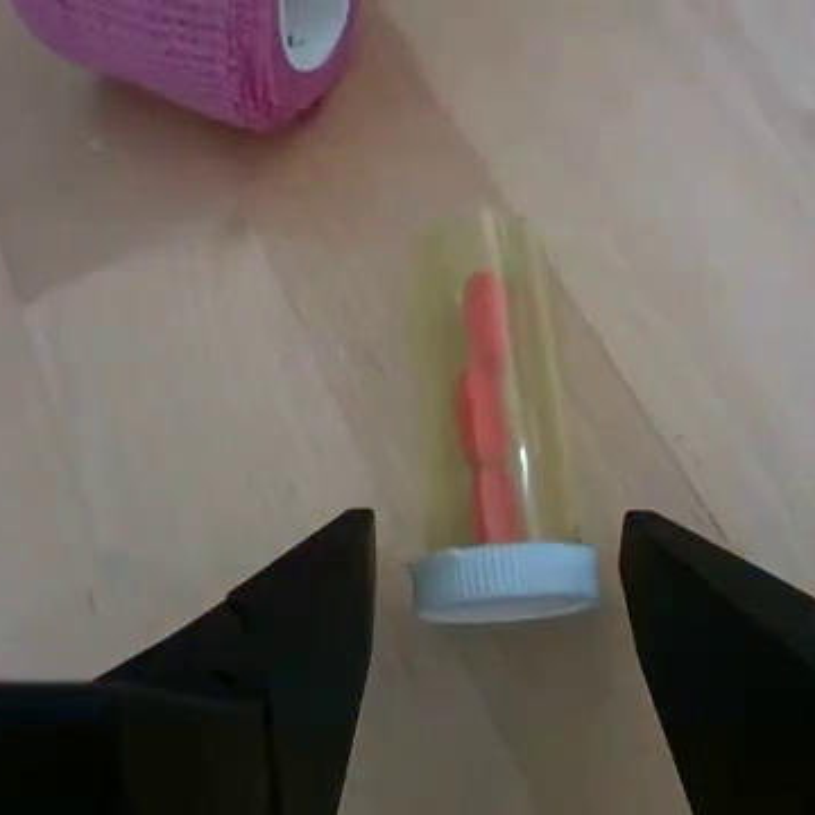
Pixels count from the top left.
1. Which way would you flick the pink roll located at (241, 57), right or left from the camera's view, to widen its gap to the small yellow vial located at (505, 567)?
Left
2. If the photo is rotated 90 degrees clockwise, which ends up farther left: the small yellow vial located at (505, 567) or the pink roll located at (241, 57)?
The small yellow vial
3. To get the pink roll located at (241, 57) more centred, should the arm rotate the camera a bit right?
No
